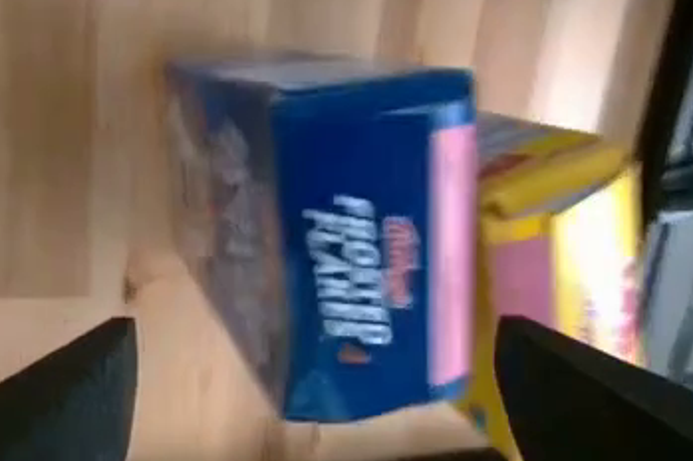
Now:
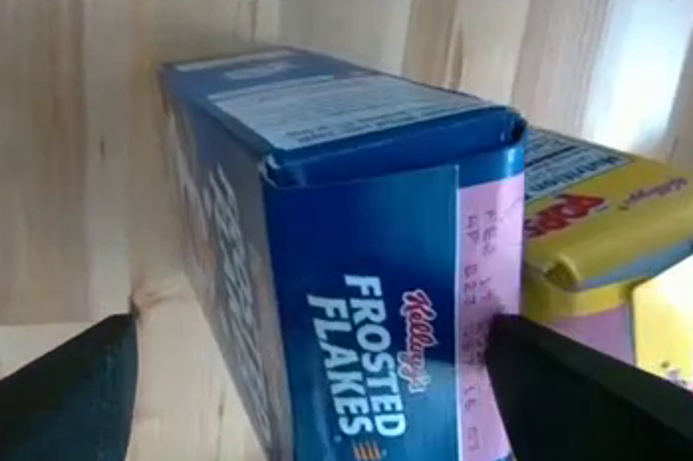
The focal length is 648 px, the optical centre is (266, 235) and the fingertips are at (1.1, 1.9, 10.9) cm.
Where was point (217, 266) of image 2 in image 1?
[215, 218]
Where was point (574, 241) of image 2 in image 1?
[507, 184]
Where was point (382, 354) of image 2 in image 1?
[370, 269]
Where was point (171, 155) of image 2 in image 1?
[172, 141]
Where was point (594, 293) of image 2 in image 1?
[521, 221]
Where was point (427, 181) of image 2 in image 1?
[404, 125]
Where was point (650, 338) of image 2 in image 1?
[564, 261]
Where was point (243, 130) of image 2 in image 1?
[250, 84]
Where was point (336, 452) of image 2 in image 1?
[324, 349]
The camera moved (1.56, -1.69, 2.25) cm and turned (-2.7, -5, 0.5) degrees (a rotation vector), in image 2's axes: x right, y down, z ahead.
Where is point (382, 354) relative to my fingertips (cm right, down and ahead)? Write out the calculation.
Same point in image 1: (370, 269)
Lens distortion: small
Without the rotation = (370, 269) rotated by (2.7, 5, -0.5) degrees = (429, 238)
Parallax in y = 238 - 354 = -116 px
Pixels from centre = 238 - 235 = 3 px
Depth = (focal length × move down - pixels from centre × move ahead) / parallax = (648 × (-1.69) - 3 × 2.25) / (-116) = (-1095.12 - 6.75) / (-116) = -1101.87 / (-116) = 9.5 cm
Right of the camera = (x - centre x) × depth / focal length = (382 - 266) × 9.5 / 648 = 1.7 cm
Down from the camera = (y - centre y) × depth / focal length = (354 - 235) × 9.5 / 648 = 1.7 cm
Offset = (right, down, depth) - fingertips = (1.7, 1.7, 9.5) - (1.1, 1.9, 10.9) = (0.6, -0.2, -1.4) cm
Is that point where the fingertips would close? yes
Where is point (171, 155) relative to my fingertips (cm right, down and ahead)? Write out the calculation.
Same point in image 1: (172, 141)
Lens distortion: small
Without the rotation = (172, 141) rotated by (2.7, 5, -0.5) degrees = (228, 111)
Parallax in x = 228 - 171 = 57 px
Pixels from centre = 228 - 266 = -38 px
Depth = (focal length × move right - pixels from centre × move ahead) / parallax = (648 × 1.56 - (-38) × 2.25) / 57 = (1010.88 - (-85.5)) / 57 = 1096.38 / 57 = 19.2 cm
Right of the camera = (x - centre x) × depth / focal length = (171 - 266) × 19.2 / 648 = -2.8 cm
Down from the camera = (y - centre y) × depth / focal length = (155 - 235) × 19.2 / 648 = -2.4 cm
Offset = (right, down, depth) - fingertips = (-2.8, -2.4, 19.2) - (1.1, 1.9, 10.9) = (-3.9, -4.3, 8.3) cm
Is that point where the fingertips would close? no
